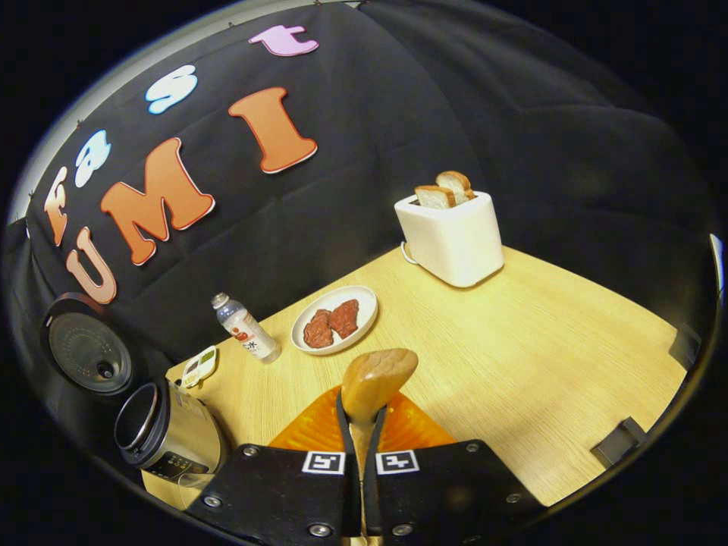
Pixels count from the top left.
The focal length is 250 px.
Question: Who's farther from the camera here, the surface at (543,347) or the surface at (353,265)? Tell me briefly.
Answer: That would be the surface at (353,265).

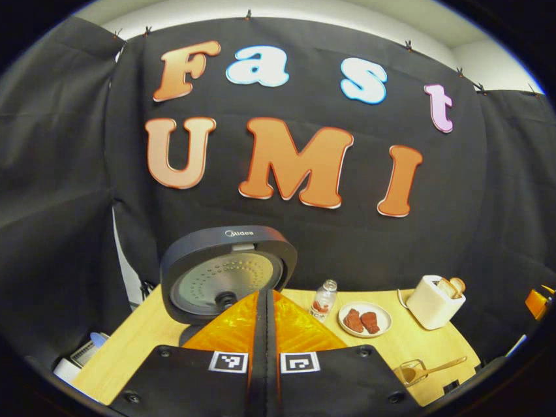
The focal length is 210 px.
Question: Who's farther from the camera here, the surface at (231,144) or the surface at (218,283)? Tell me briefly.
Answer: That would be the surface at (231,144).

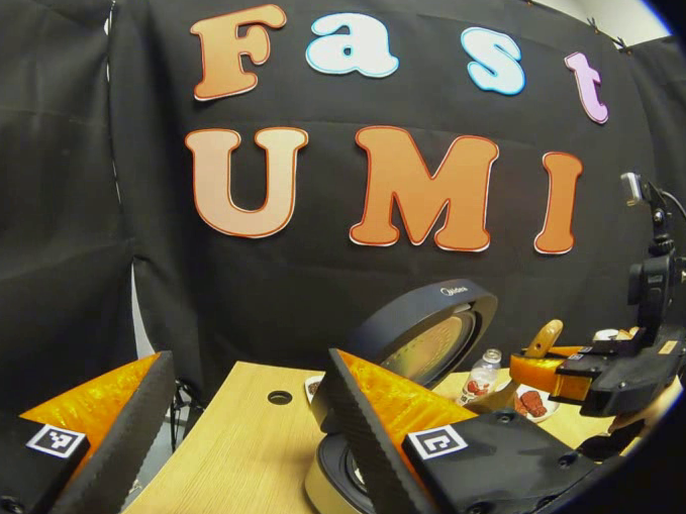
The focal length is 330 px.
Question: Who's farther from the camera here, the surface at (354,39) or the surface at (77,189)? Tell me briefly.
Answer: That would be the surface at (354,39).

